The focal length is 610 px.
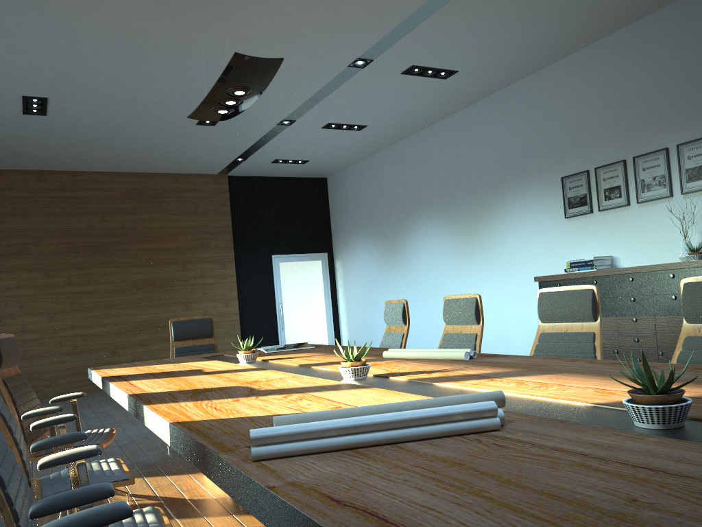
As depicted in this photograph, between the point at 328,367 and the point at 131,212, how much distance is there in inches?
331

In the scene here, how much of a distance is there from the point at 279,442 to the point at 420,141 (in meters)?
8.67

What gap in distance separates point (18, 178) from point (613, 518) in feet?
35.5

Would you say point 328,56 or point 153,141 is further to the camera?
point 153,141

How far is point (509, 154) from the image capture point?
7.84 metres

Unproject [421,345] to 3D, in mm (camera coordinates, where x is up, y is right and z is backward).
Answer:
(-879, 1148, -9918)

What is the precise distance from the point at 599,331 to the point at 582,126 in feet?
14.0

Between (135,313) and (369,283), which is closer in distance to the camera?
(135,313)

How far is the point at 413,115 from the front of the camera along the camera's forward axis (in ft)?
28.6

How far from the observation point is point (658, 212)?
6.07 metres

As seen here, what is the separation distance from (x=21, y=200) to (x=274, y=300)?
4638 mm

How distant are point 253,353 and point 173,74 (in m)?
3.89

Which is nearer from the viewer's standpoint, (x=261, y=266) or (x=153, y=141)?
(x=153, y=141)

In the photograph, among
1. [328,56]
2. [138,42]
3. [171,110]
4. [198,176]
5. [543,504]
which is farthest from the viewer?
[198,176]

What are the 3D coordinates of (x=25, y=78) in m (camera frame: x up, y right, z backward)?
(2.20, -3.36, -6.26)

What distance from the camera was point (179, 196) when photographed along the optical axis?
11.0 meters

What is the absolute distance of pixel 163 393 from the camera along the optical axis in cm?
276

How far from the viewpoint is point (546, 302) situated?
355cm

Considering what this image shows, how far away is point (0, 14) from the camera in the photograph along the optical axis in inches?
195

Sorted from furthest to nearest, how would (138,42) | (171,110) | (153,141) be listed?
(153,141)
(171,110)
(138,42)

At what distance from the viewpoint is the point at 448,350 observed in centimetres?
317

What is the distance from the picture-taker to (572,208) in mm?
6990

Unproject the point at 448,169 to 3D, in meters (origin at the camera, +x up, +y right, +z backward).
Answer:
(1.80, 1.44, -8.99)
